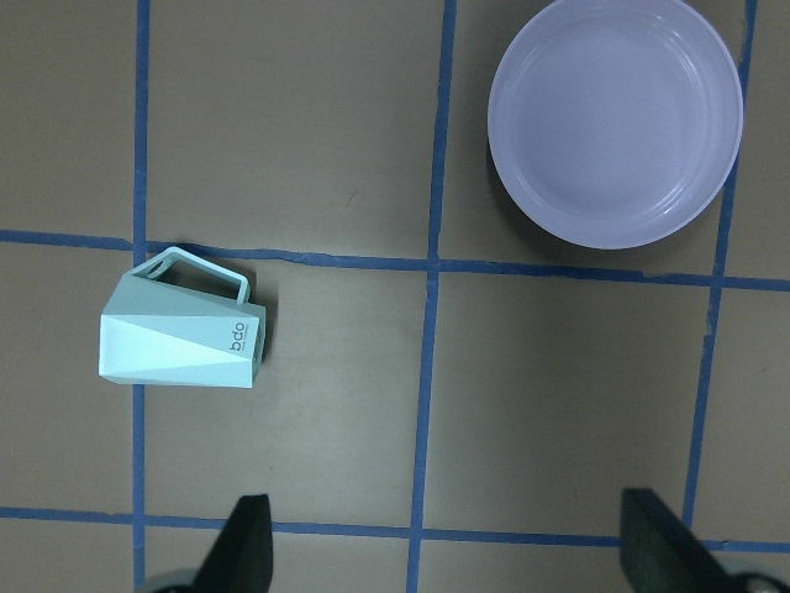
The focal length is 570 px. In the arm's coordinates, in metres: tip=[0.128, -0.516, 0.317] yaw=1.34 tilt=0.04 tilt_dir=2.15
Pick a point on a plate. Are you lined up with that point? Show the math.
Plate: pixel (615, 104)
Where the gripper would land: (404, 334)
Offset right in the image ≈ 0.172 m
Offset up in the image ≈ 0.185 m
Image right, in the arm's axes = (cos(yaw), sin(yaw)) = (cos(1.34), sin(1.34)) = (0.229, 0.973)
Image up, in the arm's axes = (-sin(yaw), cos(yaw)) = (-0.973, 0.229)
Move = offset right * image right + offset up * image up = 0.172 * (0.229, 0.973) + 0.185 * (-0.973, 0.229) = (-0.141, 0.210) m
New position = tip + move = (0.128, -0.516) + (-0.141, 0.210) = (-0.013, -0.306) m
Distance to move = sqrt((-0.141)^2 + 0.210^2) = 0.253 m
Lined up (within 0.02 m)? 0.253 >= 0.02, so no
